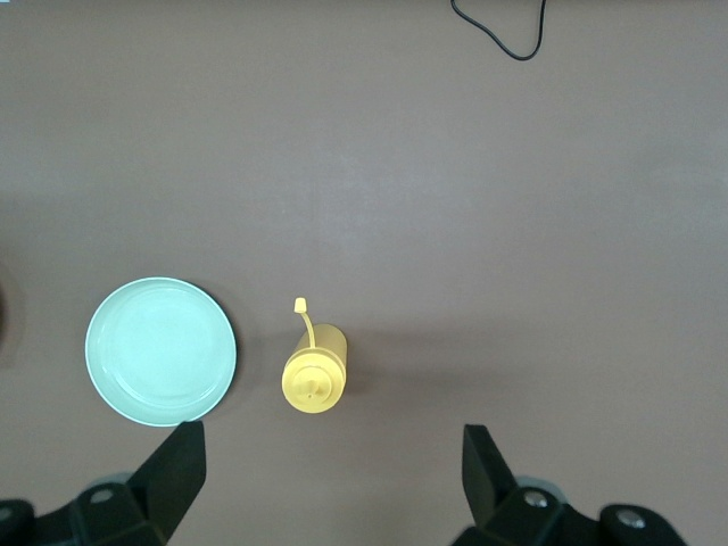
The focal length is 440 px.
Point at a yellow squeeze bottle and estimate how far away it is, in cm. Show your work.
Pixel: (314, 372)
Opposite edges: (294, 353), (345, 362)
Span in the image = √((345 − 294)² + (362 − 353)²) = 52 px
Real span ≈ 5.2 cm
Distance = focal length × real span / span in the image = 440 × 5.2 / 52 = 44.0 cm
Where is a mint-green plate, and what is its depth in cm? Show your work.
Pixel: (160, 338)
Opposite edges: (85, 352), (236, 352)
Span in the image = 236 − 85 = 151 px
Real span ≈ 19.7 cm
Distance = focal length × real span / span in the image = 440 × 19.7 / 151 = 57.4 cm
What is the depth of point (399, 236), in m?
0.587
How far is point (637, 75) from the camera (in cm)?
57.4
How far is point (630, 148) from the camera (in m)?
0.579
